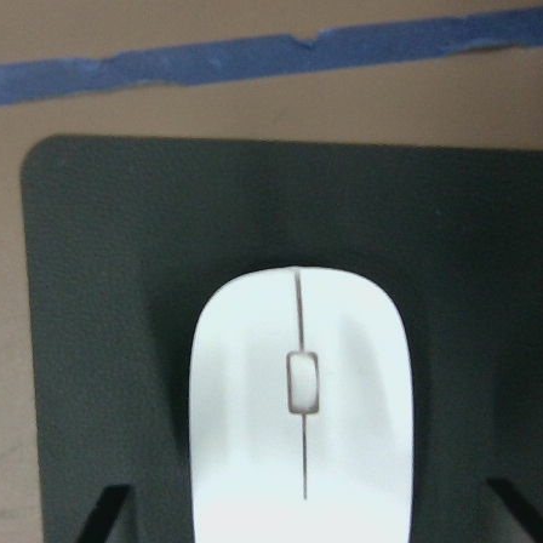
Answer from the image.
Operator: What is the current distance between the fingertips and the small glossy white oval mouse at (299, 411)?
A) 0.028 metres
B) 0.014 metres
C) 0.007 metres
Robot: A) 0.028 metres
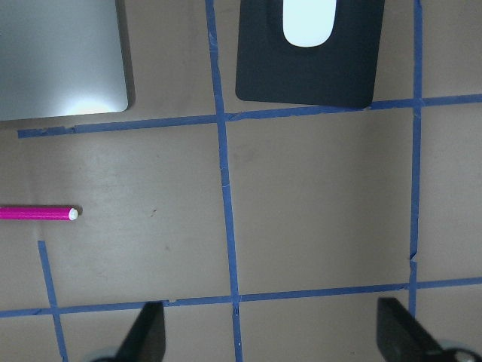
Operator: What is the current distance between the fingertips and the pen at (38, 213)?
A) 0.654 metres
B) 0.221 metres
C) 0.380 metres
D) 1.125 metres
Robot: C) 0.380 metres
